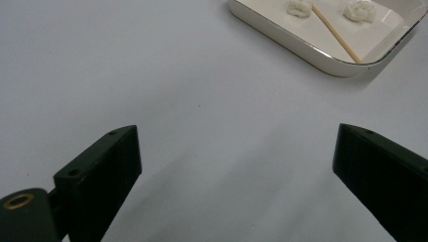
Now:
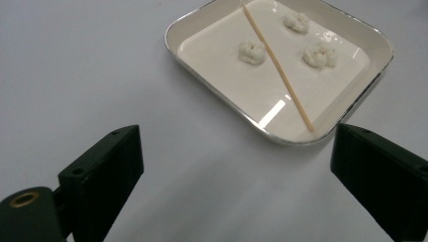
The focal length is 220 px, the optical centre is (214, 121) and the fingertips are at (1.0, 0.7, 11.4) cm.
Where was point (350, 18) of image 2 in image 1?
out of view
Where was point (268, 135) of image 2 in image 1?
[328, 58]
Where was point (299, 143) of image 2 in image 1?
[354, 64]
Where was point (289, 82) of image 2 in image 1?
[335, 30]
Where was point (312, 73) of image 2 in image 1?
[353, 26]
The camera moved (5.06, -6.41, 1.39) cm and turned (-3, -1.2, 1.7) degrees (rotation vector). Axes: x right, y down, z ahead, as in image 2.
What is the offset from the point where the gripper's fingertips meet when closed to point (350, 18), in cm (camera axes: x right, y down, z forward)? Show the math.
Match in image 1: out of view, so can't triangulate
Estimated depth ≈ 19.7 cm
Right of the camera ≈ 12.4 cm
Down from the camera ≈ -9.3 cm
Offset = (right, down, depth) − fingertips = (12.4, -9.3, 19.7) − (1.0, 0.7, 11.4) = (11.4, -10.0, 8.3) cm
Between the fingers? no
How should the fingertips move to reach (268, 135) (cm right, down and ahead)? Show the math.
Match in image 1: (328, 58)
Lens distortion: small
With the camera's turn undone = (328, 58) rotated by (3, 1.2, -1.7) degrees = (334, 41)
Disparity in y = 41 − 135 = -94 px
Pixels from centre = 41 − 121 = -80 px
Depth = (focal length × move down − pixels from centre × move ahead) ÷ disparity = (220 × (-6.41) − (-80) × 1.39) ÷ (-94) = (-1410.2 − (-111.2)) ÷ (-94) = -1299 ÷ (-94) = 13.8 cm
Right of the camera = (x − centre x) × depth ÷ focal length = (268 − 214) × 13.8 ÷ 220 = 3.4 cm
Down from the camera = (y − centre y) × depth ÷ focal length = (135 − 121) × 13.8 ÷ 220 = 0.9 cm
Offset = (right, down, depth) − fingertips = (3.4, 0.9, 13.8) − (1.0, 0.7, 11.4) = (2.4, 0.2, 2.4) cm
Between the fingers? no
